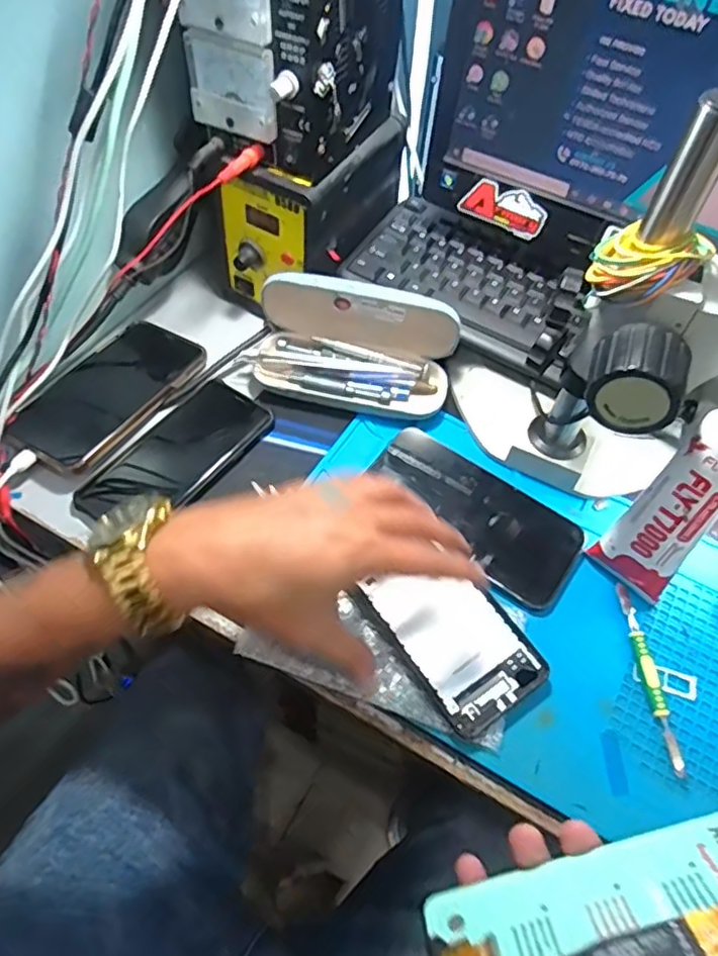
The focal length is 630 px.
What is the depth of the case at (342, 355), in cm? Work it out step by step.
Edge pixels: (260, 304), (460, 339)
Actual size parallel to the image plane ≈ 16.4 cm
Apparent size = √((460 - 260)² + (339 - 304)²) = 203 px
Distance from the camera = focal length × actual size / apparent size = 630 × 16.4 / 203 = 50.9 cm
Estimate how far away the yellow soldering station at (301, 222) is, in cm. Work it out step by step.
Edge pixels: (223, 250), (399, 174)
Actual size parallel to the image plane ≈ 16.8 cm
Apparent size = √((399 - 223)² + (250 - 174)²) = 192 px
Distance from the camera = focal length × actual size / apparent size = 630 × 16.8 / 192 = 55.1 cm
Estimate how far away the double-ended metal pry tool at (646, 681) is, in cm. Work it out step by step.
Edge pixels: (617, 584), (683, 779)
Actual size parallel to the image plane ≈ 13.3 cm
Apparent size = √((683 - 617)² + (779 - 584)²) = 206 px
Distance from the camera = focal length × actual size / apparent size = 630 × 13.3 / 206 = 40.7 cm
